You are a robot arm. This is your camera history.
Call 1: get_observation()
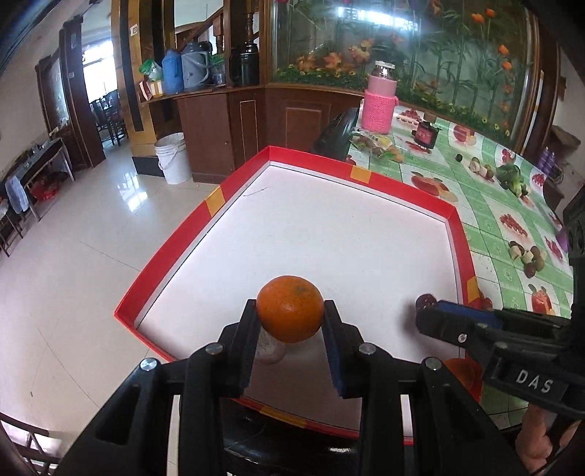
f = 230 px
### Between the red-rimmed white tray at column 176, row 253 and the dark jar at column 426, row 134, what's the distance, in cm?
Roughly 57.1 centimeters.

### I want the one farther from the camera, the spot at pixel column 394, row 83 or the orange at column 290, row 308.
The spot at pixel column 394, row 83 is more distant.

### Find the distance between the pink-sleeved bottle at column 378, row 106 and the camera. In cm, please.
Its depth is about 41.3 centimeters.

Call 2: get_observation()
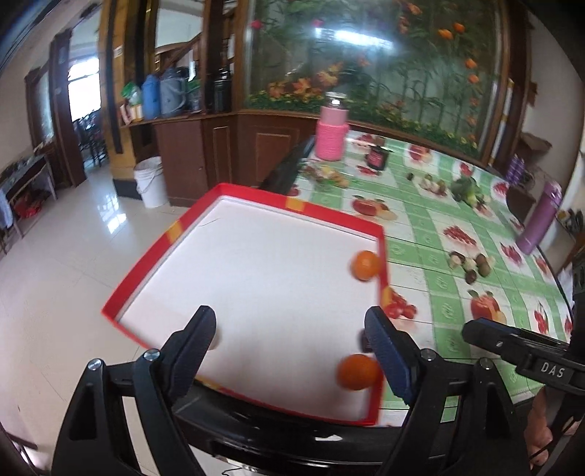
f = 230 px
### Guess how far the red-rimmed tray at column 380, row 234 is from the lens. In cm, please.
About 30.6 centimeters from the camera.

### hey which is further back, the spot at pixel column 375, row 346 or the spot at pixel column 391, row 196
The spot at pixel column 391, row 196 is the more distant one.

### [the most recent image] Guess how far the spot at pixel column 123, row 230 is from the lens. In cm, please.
The depth is 141.3 centimeters.

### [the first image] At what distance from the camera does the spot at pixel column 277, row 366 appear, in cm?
Looks like 13.1 centimeters.

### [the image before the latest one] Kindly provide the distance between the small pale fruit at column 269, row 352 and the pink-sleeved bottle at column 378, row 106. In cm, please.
I'd say 52.6 centimeters.

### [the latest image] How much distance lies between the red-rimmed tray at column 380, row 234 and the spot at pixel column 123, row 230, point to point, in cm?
Best guess: 182.0 centimeters.

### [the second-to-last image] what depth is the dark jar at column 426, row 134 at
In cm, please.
It's about 42.6 centimeters away.

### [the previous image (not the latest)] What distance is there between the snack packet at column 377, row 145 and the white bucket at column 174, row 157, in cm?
Roughly 163.7 centimeters.

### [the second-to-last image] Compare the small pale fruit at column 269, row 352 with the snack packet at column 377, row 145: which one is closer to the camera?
The small pale fruit, I think.

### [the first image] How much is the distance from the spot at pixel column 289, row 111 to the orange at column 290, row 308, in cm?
Best guess: 142.9 centimeters.

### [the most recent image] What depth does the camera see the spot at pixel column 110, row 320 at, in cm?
Close to 15.2 centimeters.

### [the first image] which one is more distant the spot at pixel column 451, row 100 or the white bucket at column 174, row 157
The white bucket at column 174, row 157 is farther.

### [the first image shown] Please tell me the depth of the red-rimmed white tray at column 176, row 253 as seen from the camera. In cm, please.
Roughly 16.6 centimeters from the viewpoint.

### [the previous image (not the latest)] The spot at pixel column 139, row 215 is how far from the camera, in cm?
Depth: 139.1 centimeters.

